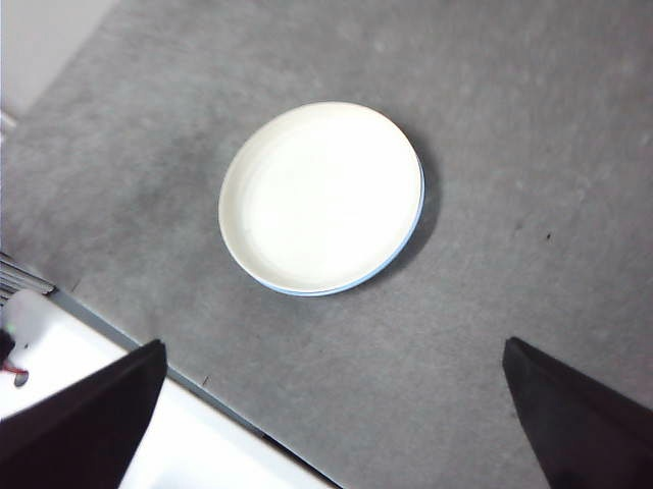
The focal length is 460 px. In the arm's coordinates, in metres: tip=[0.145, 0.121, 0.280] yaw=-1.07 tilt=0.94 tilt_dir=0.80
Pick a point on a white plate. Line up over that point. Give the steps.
White plate: pixel (322, 191)
Going straight down, the gripper lands at: (466, 451)
Offset right in the image ≈ -0.107 m
Offset up in the image ≈ 0.241 m
Image right, in the arm's axes = (cos(yaw), sin(yaw)) = (cos(-1.07), sin(-1.07)) = (0.480, -0.877)
Image up, in the arm's axes = (-sin(yaw), cos(yaw)) = (0.877, 0.480)
Move = offset right · image right + offset up · image up = -0.107 · (0.480, -0.877) + 0.241 · (0.877, 0.480) = (0.160, 0.210) m
Goal = tip + move = (0.145, 0.121) + (0.160, 0.210) = (0.305, 0.331) m
Distance to move = √(0.160² + 0.210²) = 0.264 m
Lined up to begin with (within 0.02 m)? 0.264 ≥ 0.02, so no
